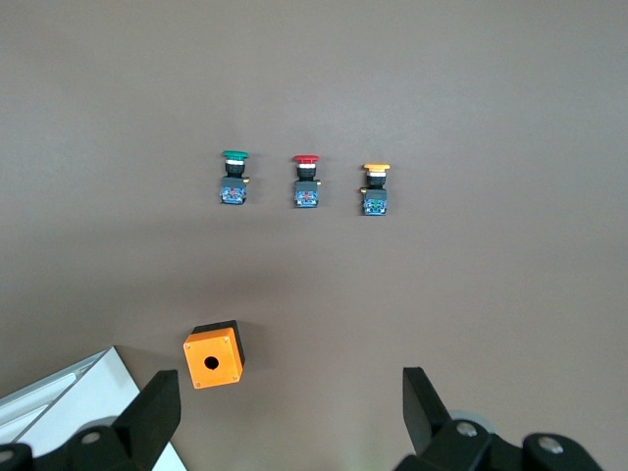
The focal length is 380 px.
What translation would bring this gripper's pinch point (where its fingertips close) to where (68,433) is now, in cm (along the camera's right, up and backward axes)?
(-30.0, -18.6, -30.7)

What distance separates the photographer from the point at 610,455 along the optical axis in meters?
0.712

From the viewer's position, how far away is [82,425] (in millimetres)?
497

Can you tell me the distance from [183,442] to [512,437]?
60.6cm

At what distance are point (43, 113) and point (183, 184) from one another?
0.230 meters

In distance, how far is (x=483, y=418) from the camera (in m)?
0.689

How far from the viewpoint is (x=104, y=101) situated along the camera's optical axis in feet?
1.852

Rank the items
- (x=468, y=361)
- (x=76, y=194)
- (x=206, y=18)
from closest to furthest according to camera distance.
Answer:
(x=206, y=18) < (x=76, y=194) < (x=468, y=361)

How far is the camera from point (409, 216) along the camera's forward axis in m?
0.613

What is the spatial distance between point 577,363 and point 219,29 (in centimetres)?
81.6

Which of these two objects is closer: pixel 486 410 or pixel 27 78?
pixel 27 78

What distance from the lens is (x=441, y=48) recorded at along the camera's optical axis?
1.850ft

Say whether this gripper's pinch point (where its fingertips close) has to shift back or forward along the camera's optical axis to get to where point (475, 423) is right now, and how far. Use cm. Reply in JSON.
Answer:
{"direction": "back", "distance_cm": 5.9}

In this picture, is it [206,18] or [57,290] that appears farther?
[57,290]

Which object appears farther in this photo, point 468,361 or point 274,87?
point 468,361

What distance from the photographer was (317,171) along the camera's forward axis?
1.953 feet

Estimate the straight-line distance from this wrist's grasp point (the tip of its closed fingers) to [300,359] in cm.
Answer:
51.4

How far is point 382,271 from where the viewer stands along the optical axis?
63.0 centimetres

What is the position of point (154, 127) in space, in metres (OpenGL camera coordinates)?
(-0.246, 0.167, -0.574)

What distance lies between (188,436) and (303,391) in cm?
22.5

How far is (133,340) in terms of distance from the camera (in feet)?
2.091

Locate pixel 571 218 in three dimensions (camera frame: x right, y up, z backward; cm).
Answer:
(42.1, 3.1, -62.0)

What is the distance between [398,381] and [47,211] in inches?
25.45

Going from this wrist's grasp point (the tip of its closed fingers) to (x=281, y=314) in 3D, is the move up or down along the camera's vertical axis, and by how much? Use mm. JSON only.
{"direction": "down", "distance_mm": 70}

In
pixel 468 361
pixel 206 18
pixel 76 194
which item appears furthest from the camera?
pixel 468 361

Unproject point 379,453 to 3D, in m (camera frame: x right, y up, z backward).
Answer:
(0.116, -0.402, -0.698)

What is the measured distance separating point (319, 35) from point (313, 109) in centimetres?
10.5
